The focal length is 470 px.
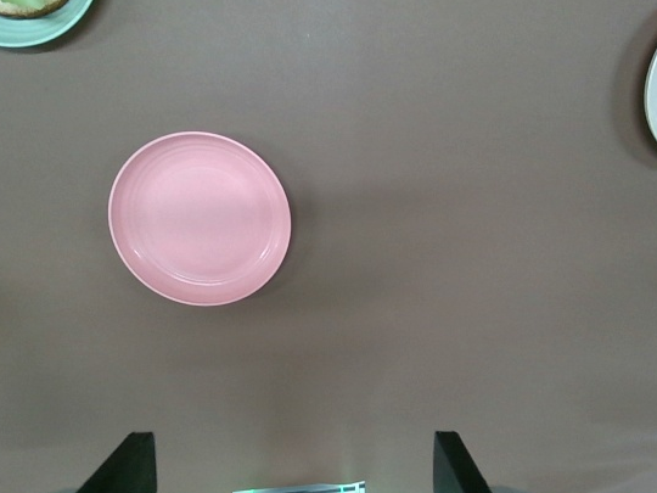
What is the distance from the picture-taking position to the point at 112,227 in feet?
1.682

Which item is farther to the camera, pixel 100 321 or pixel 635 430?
pixel 635 430

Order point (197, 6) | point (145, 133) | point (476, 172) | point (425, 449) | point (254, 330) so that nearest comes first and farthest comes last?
1. point (197, 6)
2. point (145, 133)
3. point (476, 172)
4. point (254, 330)
5. point (425, 449)

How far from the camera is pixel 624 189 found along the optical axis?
57.3 centimetres

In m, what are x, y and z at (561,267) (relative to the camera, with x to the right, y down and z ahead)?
(0.297, 0.026, 0.599)

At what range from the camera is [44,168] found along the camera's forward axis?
1.686ft

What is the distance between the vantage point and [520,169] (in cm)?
55.6

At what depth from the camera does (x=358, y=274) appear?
581mm

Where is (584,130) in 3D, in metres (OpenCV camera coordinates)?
(0.296, -0.133, 0.547)

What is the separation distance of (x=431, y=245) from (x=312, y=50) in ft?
0.854

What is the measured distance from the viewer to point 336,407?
0.638 metres

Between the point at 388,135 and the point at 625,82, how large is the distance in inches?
10.78

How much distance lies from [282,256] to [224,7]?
0.264 meters

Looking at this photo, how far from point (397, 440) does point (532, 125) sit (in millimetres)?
452

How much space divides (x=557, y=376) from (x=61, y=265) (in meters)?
0.662

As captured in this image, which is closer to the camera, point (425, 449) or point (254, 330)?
point (254, 330)

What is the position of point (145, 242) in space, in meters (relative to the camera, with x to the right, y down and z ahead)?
(-0.211, -0.004, 0.541)

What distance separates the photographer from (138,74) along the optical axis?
49.3cm

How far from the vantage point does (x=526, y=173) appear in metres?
0.558

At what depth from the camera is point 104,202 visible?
53.1 cm

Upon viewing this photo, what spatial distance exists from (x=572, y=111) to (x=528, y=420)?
1.397ft

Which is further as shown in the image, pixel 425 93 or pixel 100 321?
pixel 100 321

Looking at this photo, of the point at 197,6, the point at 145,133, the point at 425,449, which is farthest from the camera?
the point at 425,449
